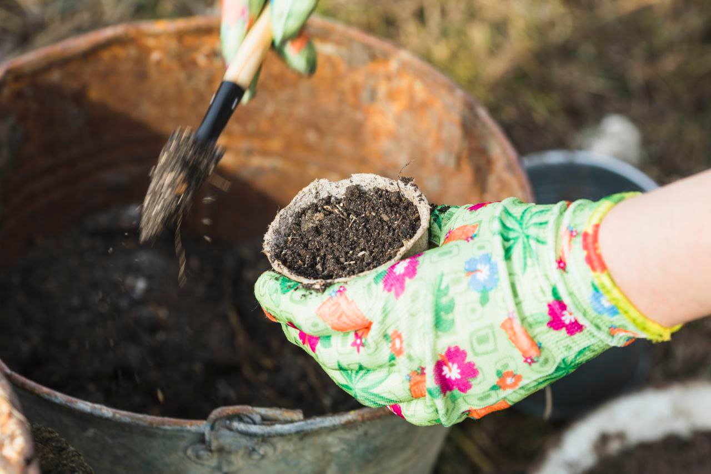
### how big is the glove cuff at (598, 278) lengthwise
7.9 centimetres

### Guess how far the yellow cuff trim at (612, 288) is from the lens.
50.0 centimetres

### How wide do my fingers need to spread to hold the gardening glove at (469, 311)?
11.4 centimetres

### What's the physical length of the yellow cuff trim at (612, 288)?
7.6 centimetres

